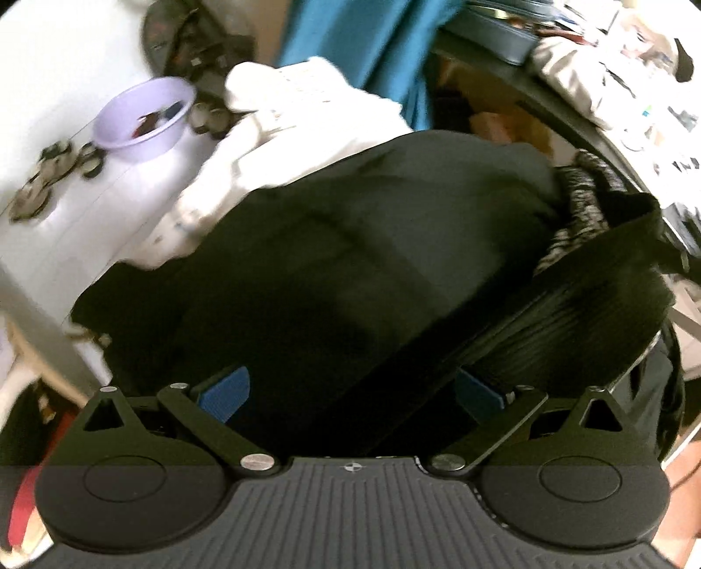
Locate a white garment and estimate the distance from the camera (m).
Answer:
(289, 118), 0.352 m

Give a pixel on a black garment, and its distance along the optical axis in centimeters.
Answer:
[351,245], 20.6 centimeters

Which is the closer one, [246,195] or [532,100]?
[246,195]

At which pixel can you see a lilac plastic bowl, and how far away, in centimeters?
(143, 118), 105.9 centimeters

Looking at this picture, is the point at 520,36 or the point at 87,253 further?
the point at 87,253

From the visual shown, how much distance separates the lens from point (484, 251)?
19.3 centimetres

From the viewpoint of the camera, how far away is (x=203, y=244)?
0.286m

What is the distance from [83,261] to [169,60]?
0.895 m

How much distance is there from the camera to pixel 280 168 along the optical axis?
0.990ft

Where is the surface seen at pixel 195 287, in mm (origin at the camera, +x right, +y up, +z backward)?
(-139, 4, -264)

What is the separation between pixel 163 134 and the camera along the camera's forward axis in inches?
37.03

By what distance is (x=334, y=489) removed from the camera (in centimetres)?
5.3

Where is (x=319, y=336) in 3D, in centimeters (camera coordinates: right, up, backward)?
(-2.0, -2.8, -20.1)

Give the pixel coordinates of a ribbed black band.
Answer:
[583, 298]

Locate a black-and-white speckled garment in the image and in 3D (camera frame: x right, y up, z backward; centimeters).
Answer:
[578,206], at (18.5, 6.9, -21.2)

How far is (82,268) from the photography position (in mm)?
842

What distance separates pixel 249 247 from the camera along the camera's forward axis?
242mm

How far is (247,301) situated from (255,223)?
0.064m

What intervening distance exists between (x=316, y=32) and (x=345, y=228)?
0.379 meters

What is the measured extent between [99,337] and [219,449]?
389 mm

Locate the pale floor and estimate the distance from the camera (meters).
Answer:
[80, 198], 0.923 meters

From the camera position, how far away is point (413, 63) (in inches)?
15.93

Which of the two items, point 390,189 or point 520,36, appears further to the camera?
point 520,36
